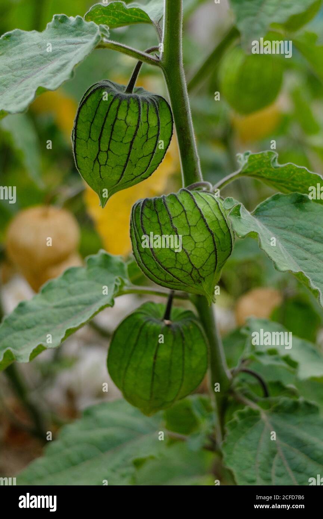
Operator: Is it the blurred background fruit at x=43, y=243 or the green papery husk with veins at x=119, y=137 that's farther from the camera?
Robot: The blurred background fruit
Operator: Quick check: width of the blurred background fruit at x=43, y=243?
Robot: Approximately 4.0 cm
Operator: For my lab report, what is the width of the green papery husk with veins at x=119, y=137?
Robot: Approximately 3.8 cm
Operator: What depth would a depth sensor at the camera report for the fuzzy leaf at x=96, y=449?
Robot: Approximately 35.4 cm
